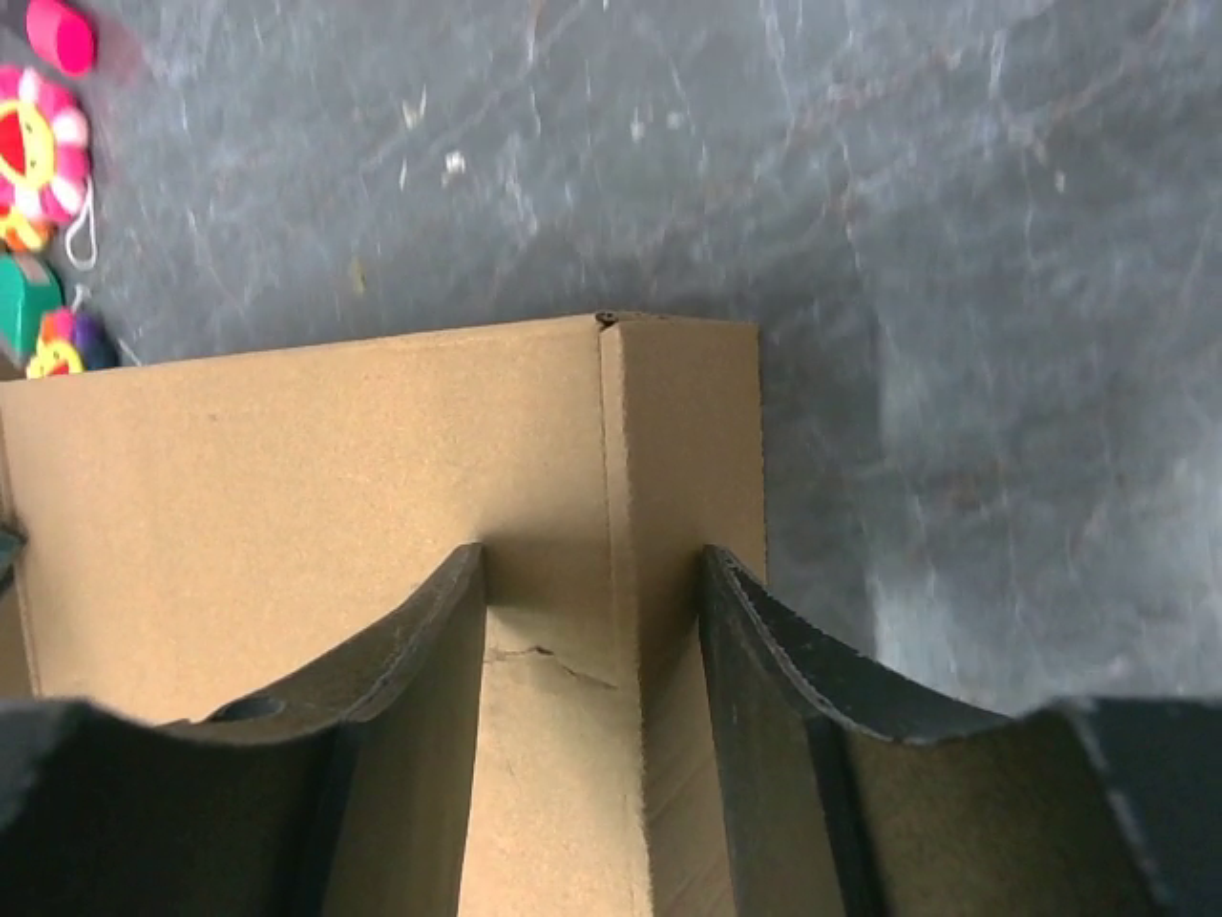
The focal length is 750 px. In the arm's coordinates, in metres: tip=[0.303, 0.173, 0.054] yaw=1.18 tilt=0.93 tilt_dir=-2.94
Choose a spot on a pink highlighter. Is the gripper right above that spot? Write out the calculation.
Pink highlighter: pixel (65, 46)
Where the gripper would land: (598, 564)
Offset right in the picture ≈ -0.315 m
Offset up in the picture ≈ 0.179 m
Picture right, in the arm's axes = (cos(yaw), sin(yaw)) = (cos(1.18), sin(1.18)) = (0.381, 0.925)
Picture up, in the arm's axes = (-sin(yaw), cos(yaw)) = (-0.925, 0.381)
Move = offset right × picture right + offset up × picture up = -0.315 × (0.381, 0.925) + 0.179 × (-0.925, 0.381) = (-0.286, -0.223) m
Target = tip + move = (0.303, 0.173) + (-0.286, -0.223) = (0.017, -0.050) m
Distance to move = √((-0.286)² + (-0.223)²) = 0.363 m
Lined up (within 0.02 m)? 0.363 ≥ 0.02, so no
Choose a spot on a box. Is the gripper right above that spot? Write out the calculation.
Box: pixel (226, 514)
Where the gripper would land: (598, 564)
Offset right in the picture ≈ -0.103 m
Offset up in the picture ≈ 0.002 m
Picture right, in the arm's axes = (cos(yaw), sin(yaw)) = (cos(1.18), sin(1.18)) = (0.381, 0.925)
Picture up, in the arm's axes = (-sin(yaw), cos(yaw)) = (-0.925, 0.381)
Move = offset right × picture right + offset up × picture up = -0.103 × (0.381, 0.925) + 0.002 × (-0.925, 0.381) = (-0.041, -0.095) m
Target = tip + move = (0.303, 0.173) + (-0.041, -0.095) = (0.262, 0.078) m
Distance to move = √((-0.041)² + (-0.095)²) = 0.103 m
Lined up (within 0.02 m)? 0.103 ≥ 0.02, so no
